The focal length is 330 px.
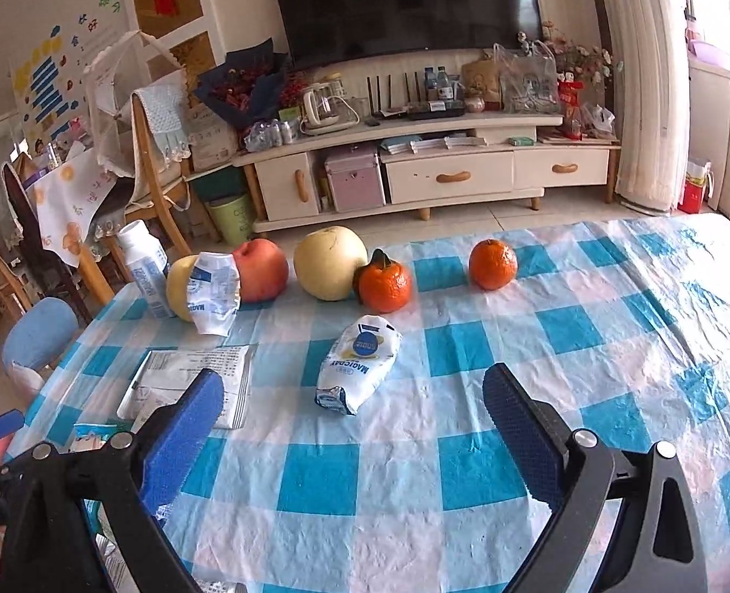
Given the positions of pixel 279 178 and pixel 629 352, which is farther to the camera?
pixel 279 178

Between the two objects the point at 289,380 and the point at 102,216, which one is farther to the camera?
the point at 102,216

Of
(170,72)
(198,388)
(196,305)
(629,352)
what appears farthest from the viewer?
(170,72)

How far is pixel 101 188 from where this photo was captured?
1.026 m

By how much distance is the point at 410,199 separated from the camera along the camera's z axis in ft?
4.342

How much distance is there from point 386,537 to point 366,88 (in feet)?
5.247

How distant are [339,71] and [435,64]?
45.4 centimetres

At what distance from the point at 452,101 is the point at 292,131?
0.695 metres

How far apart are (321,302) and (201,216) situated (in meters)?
1.492

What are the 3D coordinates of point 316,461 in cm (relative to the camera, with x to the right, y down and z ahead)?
(-3.4, 12.1, 21.6)

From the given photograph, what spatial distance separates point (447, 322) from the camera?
30.5cm

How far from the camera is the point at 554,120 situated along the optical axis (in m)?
1.082

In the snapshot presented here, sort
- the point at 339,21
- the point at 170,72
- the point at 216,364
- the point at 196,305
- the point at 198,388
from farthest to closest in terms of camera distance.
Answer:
1. the point at 170,72
2. the point at 339,21
3. the point at 196,305
4. the point at 216,364
5. the point at 198,388

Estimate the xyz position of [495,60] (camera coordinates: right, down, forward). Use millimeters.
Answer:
(578, -999, 1059)

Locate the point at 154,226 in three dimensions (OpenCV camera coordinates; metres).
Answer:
(-1.282, -0.412, 1.673)

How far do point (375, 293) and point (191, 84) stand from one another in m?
1.684

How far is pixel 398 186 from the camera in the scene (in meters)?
1.292

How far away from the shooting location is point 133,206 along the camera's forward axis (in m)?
1.139

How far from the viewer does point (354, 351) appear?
276 mm

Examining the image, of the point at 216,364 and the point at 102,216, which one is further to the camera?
the point at 102,216

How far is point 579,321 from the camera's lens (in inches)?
10.44

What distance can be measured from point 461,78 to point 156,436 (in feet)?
5.446

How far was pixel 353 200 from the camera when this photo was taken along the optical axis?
1.317 meters
